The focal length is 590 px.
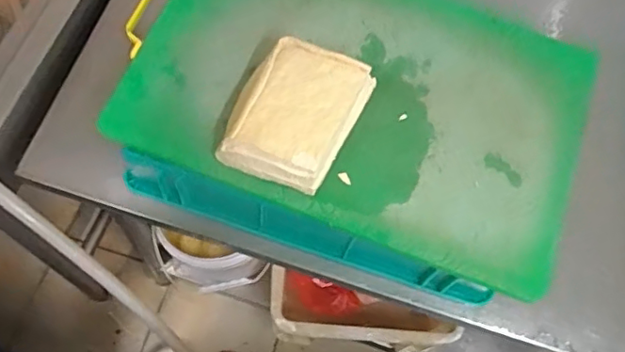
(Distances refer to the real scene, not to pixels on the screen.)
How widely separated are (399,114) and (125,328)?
1.025 metres

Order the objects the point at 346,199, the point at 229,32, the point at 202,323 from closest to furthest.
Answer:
the point at 346,199, the point at 229,32, the point at 202,323

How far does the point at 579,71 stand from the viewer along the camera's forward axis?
2.475 feet

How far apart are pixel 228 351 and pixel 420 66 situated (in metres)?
0.950

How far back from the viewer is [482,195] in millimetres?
695

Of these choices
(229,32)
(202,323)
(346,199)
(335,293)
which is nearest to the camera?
(346,199)

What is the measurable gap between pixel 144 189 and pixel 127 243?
79.7cm

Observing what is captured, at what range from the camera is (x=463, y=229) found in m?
0.672

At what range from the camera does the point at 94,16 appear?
2.844 feet

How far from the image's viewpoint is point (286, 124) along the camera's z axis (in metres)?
0.646

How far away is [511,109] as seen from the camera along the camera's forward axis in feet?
2.430

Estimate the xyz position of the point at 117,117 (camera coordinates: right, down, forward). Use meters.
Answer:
(-0.228, -0.069, 0.689)

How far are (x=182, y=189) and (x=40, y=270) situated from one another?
0.965 m

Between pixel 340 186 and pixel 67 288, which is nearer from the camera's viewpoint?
pixel 340 186

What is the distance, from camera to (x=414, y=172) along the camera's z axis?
702mm

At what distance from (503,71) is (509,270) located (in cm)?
25.9

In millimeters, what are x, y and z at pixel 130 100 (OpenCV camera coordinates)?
(-217, -90, 701)

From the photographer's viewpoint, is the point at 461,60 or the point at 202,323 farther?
the point at 202,323

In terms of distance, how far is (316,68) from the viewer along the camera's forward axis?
67.8 centimetres

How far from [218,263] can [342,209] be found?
55.9cm

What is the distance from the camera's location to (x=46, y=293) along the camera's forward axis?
1.502 metres

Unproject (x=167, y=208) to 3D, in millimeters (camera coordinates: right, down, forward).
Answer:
(-191, 43, 772)

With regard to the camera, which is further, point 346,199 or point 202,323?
point 202,323
